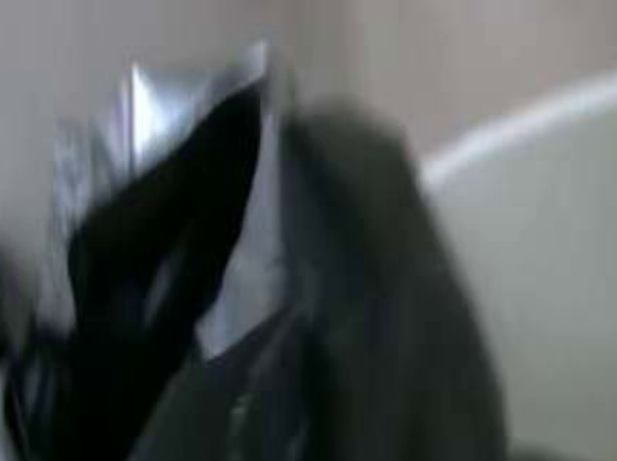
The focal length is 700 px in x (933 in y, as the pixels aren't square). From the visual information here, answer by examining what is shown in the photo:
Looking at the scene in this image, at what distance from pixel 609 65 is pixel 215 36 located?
0.882 feet

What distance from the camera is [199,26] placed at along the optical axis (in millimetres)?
512

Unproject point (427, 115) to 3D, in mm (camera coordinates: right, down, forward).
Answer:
(83, -60, 481)

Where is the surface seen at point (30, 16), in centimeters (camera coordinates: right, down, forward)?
(-19.9, -11.7, 55.9)

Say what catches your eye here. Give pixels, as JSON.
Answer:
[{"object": "bag", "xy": [174, 293]}]

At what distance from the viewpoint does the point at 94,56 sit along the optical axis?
1.825 ft

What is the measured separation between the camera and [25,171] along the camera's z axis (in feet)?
2.10

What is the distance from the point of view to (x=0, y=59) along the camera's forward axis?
58.9 cm

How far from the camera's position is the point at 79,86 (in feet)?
1.89

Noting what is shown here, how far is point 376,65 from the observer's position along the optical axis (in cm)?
47.8

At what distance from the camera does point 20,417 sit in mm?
486

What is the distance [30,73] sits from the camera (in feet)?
1.92
